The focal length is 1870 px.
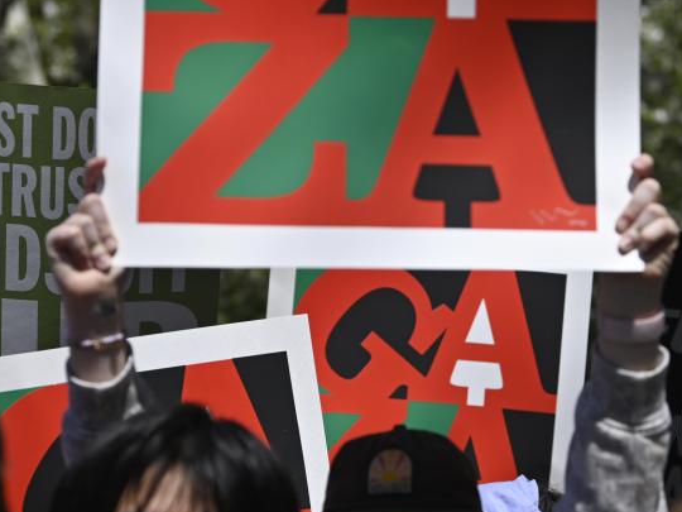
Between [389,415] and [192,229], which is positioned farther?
[389,415]

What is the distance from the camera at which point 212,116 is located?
2.88m

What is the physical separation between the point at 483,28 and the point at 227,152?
44 centimetres

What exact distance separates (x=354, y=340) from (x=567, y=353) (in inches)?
20.8

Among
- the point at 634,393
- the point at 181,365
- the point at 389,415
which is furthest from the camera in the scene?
the point at 389,415

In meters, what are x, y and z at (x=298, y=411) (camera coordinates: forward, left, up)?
(3.85, 0.09, -0.32)

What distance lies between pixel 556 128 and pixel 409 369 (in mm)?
1818

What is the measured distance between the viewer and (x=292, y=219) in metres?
2.88

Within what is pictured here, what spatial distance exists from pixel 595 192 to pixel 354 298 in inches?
74.9

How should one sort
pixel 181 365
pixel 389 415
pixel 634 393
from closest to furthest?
pixel 634 393 < pixel 181 365 < pixel 389 415

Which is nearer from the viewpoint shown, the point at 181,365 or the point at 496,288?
the point at 181,365

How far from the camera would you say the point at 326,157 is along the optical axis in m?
2.90

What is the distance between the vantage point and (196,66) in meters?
2.89

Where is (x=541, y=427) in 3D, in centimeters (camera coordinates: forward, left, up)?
(456, -49, -42)

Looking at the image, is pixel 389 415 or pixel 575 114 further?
pixel 389 415

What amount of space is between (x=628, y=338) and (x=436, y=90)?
0.50 m

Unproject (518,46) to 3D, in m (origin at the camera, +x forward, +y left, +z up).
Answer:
(2.88, -0.27, 0.32)

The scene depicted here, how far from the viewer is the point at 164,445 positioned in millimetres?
2635

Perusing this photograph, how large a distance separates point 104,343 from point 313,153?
17.0 inches

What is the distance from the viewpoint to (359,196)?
2.88 metres

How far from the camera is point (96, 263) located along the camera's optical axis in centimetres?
283

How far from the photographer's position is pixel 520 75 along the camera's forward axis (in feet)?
9.45

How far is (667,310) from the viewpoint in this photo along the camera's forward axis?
491 centimetres
